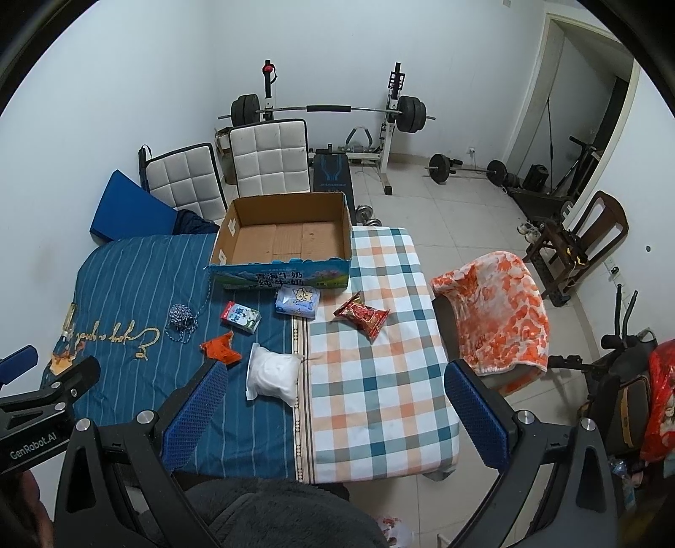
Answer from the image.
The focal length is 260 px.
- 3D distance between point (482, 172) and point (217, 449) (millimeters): 3253
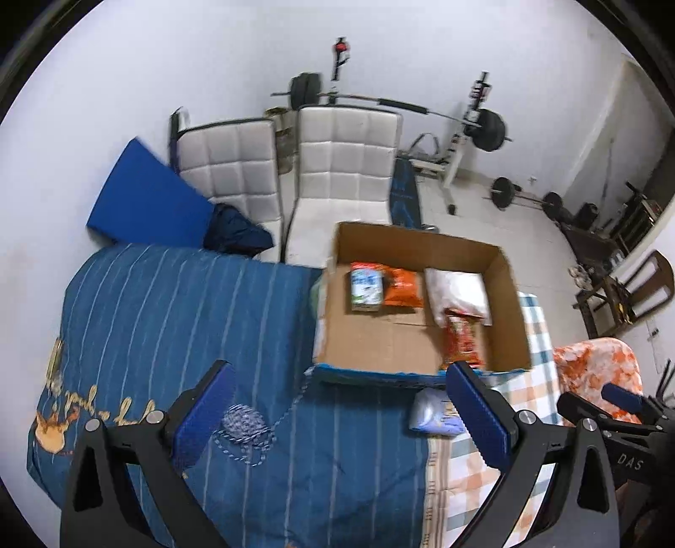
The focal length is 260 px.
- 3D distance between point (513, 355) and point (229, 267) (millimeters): 562
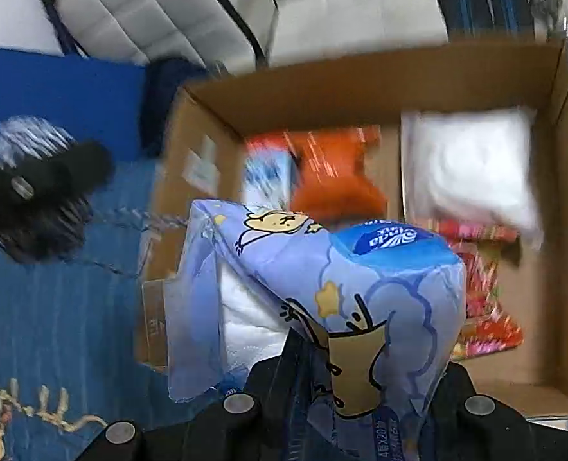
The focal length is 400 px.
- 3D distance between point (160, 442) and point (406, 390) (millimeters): 57
